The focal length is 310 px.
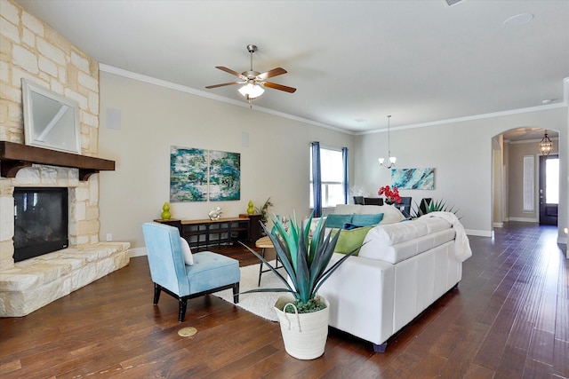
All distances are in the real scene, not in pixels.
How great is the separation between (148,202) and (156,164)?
0.66m

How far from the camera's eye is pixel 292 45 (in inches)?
152

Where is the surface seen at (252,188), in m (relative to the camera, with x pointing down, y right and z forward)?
(-0.02, -0.69, 6.67)

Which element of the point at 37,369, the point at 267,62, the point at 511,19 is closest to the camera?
the point at 37,369

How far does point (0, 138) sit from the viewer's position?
3.01m

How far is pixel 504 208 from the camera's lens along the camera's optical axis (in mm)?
10023

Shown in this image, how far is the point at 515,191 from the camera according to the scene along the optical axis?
34.4ft

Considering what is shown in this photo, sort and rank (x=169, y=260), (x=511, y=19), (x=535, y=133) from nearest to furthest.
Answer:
(x=169, y=260), (x=511, y=19), (x=535, y=133)

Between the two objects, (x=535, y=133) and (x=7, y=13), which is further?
(x=535, y=133)

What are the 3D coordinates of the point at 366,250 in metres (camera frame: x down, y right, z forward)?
(0.48, 0.65, 2.42)

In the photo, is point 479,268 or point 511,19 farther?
point 479,268

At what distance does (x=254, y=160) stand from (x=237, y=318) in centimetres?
433

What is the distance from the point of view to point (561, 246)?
240 inches

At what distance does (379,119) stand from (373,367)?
22.3 ft

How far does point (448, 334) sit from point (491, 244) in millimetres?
4754

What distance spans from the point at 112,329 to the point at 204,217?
3367mm

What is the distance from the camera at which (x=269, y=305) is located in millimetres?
3021

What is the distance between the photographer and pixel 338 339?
2379 mm

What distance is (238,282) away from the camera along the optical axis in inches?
122

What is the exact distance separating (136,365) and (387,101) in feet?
19.8

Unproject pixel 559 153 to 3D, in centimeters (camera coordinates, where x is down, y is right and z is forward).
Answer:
(-73, 565, 631)

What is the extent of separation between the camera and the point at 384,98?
6055mm

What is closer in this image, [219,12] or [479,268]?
[219,12]
